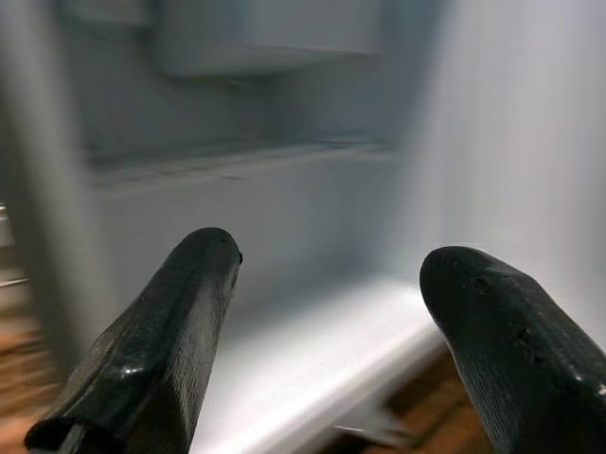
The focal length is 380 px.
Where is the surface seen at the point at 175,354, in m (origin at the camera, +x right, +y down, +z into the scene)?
(-0.020, 0.020, 0.060)

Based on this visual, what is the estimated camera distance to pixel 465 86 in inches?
15.22

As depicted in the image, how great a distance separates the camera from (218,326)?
86 millimetres

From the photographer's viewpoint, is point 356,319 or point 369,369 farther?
point 356,319

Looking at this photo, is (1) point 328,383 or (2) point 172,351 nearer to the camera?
(2) point 172,351

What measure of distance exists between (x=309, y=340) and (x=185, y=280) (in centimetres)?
36.8

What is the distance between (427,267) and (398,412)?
33.9 centimetres

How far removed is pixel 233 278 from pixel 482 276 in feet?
0.195

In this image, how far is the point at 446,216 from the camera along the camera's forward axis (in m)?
0.435

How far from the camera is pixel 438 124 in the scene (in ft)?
1.349

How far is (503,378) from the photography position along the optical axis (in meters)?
0.069

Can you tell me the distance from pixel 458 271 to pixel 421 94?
0.373 metres

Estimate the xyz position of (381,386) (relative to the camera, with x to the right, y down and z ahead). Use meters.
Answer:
(0.079, 0.164, 0.384)

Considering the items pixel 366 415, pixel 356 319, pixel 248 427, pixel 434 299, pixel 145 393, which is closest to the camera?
pixel 145 393

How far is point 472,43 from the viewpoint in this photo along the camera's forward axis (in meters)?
0.372

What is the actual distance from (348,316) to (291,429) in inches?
6.49

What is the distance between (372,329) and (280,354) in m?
0.105

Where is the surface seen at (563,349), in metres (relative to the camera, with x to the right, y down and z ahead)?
(0.040, 0.020, 0.059)

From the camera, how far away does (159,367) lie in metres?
0.056

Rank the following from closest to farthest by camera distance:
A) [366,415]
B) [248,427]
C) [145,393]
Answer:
[145,393] < [248,427] < [366,415]

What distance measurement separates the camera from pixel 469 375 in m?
0.081

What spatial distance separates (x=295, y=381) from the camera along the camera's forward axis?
36.0cm

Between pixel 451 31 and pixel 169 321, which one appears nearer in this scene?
pixel 169 321
